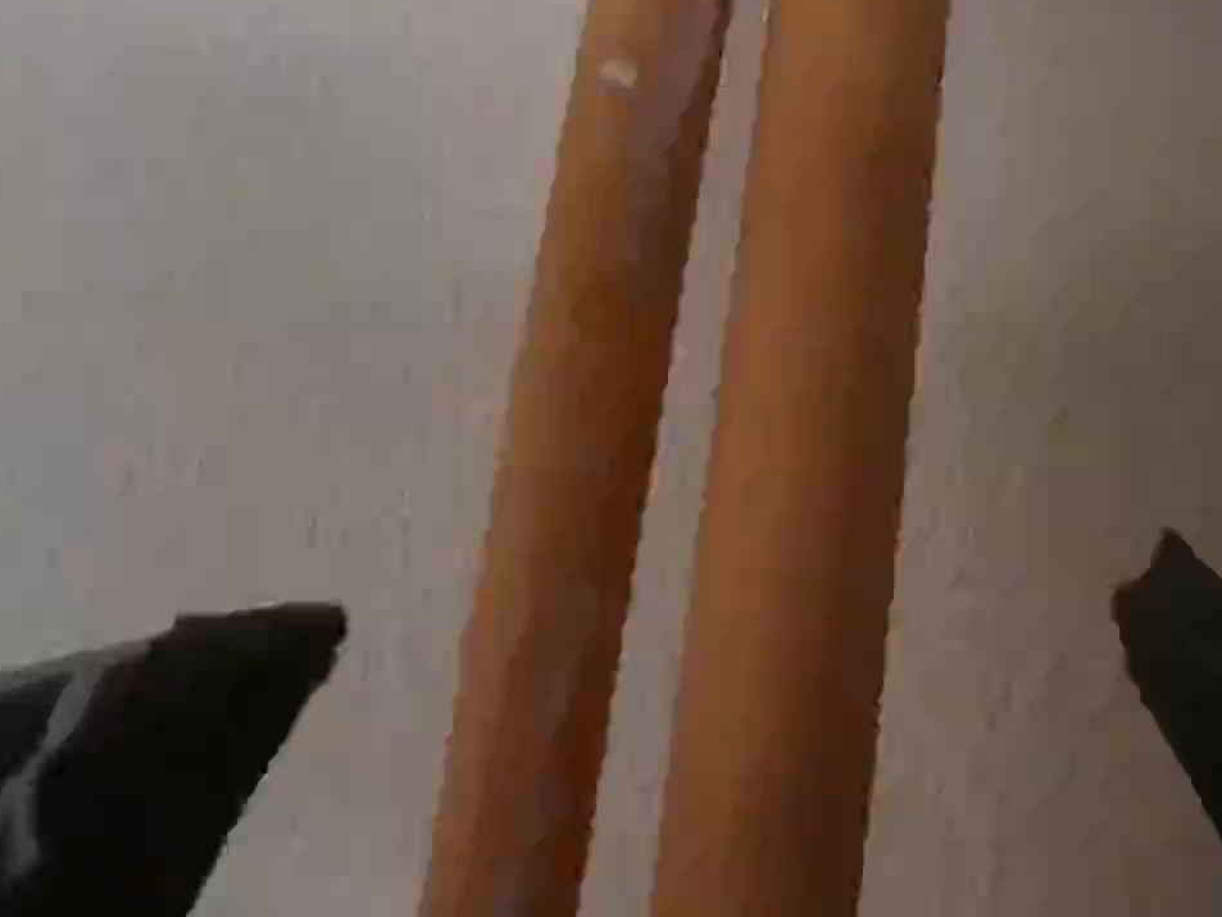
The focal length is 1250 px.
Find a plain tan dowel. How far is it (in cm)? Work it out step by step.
Location: (631, 140)
Edge pixels: (524, 339), (667, 364)
Size in pixels = √((667 - 524)² + (364 - 339)²) = 145 px
Actual size ≈ 2.2 cm
Depth = focal length · actual size / size in pixels = 1250 · 2.2 / 145 = 19.0 cm
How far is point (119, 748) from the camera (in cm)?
7.8
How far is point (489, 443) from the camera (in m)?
0.28
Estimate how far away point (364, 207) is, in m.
0.29
